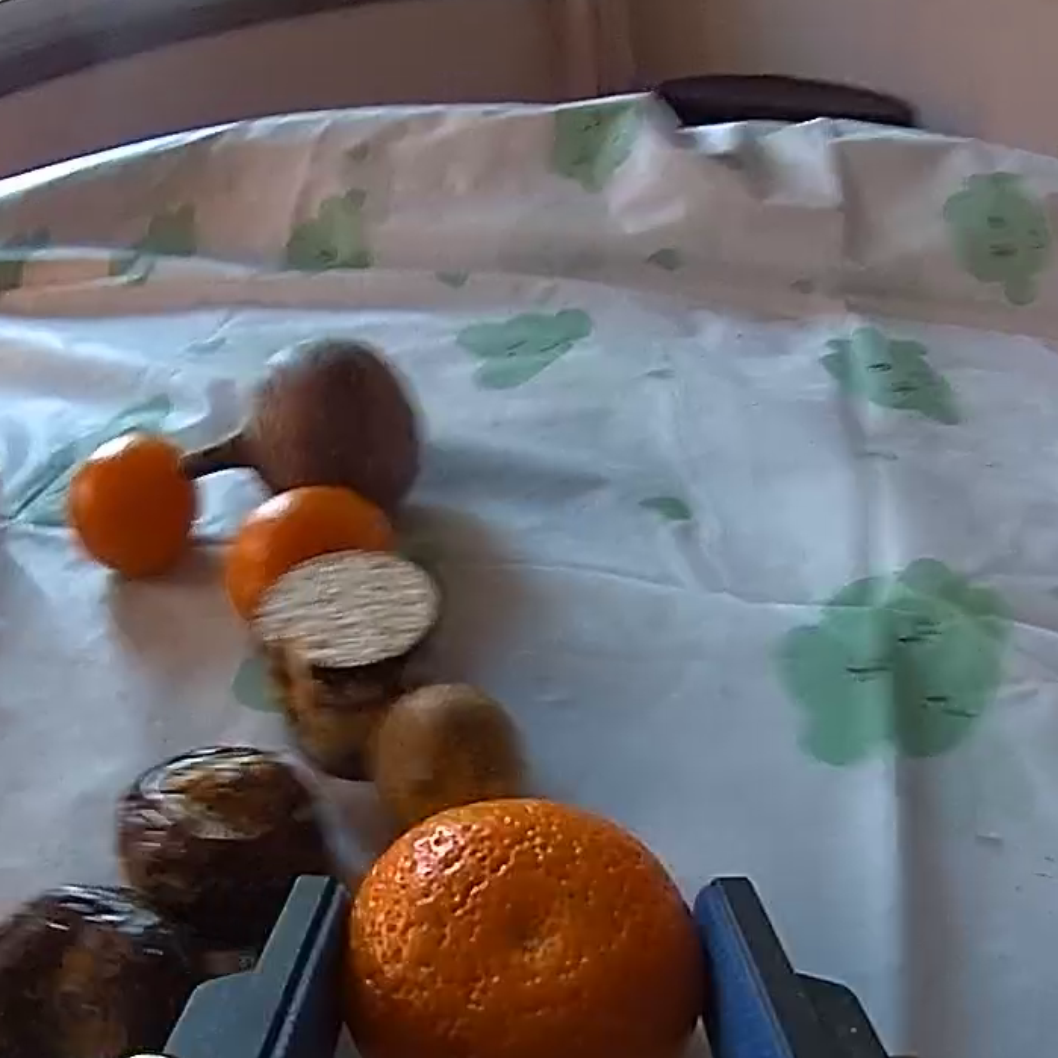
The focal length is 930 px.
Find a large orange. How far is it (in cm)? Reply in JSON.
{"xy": [522, 966], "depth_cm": 9.9}
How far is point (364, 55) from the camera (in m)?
1.545
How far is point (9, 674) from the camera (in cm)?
19.8
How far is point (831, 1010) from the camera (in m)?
0.088
